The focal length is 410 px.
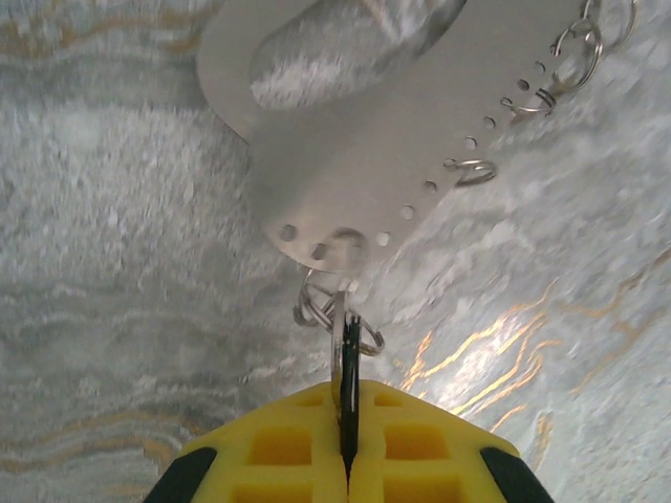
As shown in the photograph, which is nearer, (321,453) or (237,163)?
(321,453)

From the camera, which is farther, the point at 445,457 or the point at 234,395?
the point at 234,395

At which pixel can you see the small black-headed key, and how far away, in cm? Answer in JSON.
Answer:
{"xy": [348, 351], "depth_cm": 6.9}

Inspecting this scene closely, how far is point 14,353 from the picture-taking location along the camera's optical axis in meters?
0.11

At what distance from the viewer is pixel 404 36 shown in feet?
0.44

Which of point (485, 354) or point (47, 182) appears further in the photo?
point (485, 354)

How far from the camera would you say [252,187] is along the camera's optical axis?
125mm

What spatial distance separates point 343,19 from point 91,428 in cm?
14.5

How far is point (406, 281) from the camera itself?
0.13m

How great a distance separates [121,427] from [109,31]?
4.54 inches

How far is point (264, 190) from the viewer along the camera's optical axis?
123 millimetres

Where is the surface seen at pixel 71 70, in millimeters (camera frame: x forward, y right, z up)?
(117, -77, 52)

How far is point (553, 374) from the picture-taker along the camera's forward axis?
14.1cm

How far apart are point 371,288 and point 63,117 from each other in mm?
103

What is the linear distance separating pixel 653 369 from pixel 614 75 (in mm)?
108

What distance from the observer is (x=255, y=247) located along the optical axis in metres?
0.12

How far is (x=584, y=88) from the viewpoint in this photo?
145mm

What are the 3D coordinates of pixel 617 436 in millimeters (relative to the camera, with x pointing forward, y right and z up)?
(145, 98, -66)
